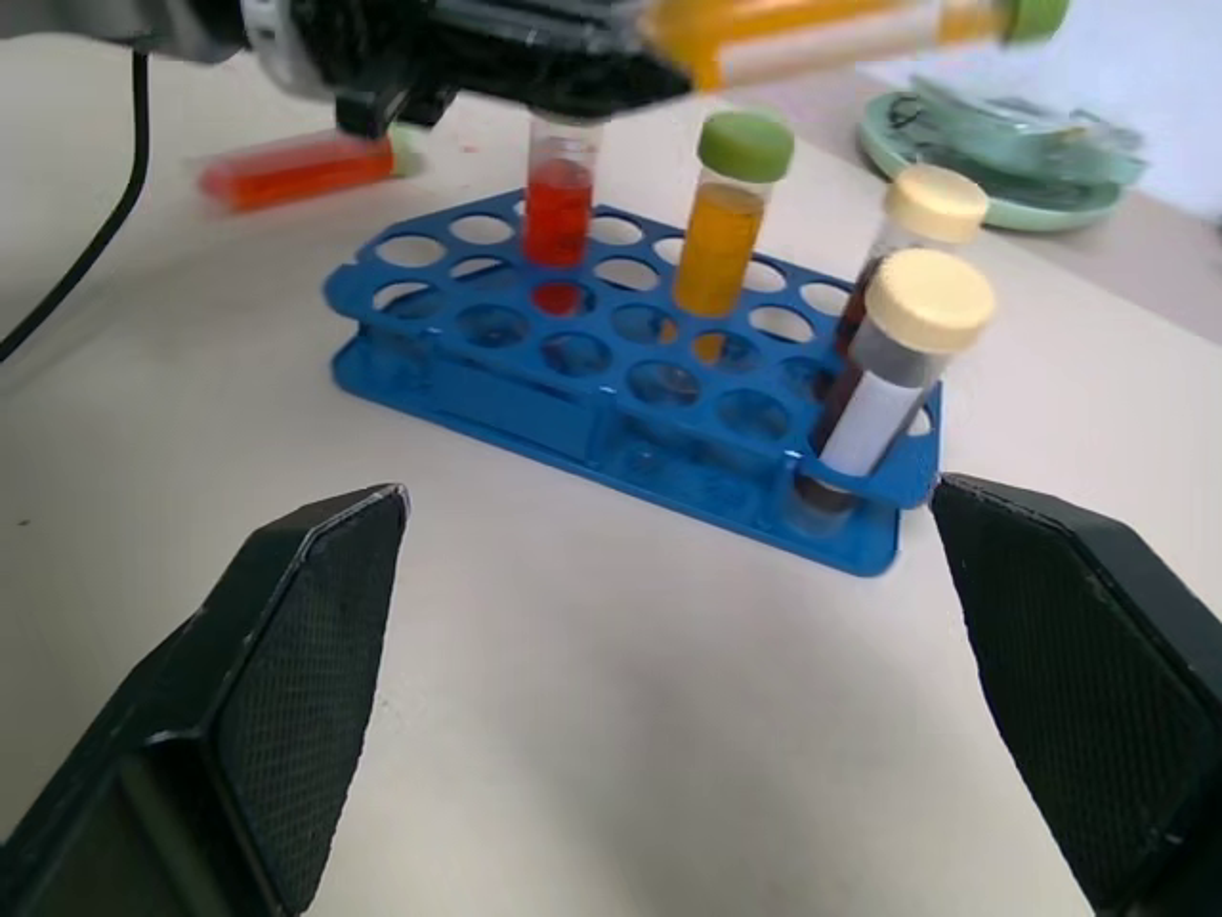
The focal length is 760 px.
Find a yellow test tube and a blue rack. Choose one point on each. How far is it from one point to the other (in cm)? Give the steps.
Yellow test tube: pixel (745, 151), depth ≈ 26.6 cm
Blue rack: pixel (575, 371), depth ≈ 28.8 cm
Gap in the image plane ≈ 9.6 cm
Depth gap = 28.8 - 26.6 = 2.2 cm
Total distance = sqrt(gap in the image plane^2 + depth gap^2) = sqrt(9.6^2 + 2.2^2) = 9.8 cm
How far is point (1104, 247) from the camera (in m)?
0.525
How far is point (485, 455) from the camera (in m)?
0.303
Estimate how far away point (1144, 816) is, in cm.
6.2
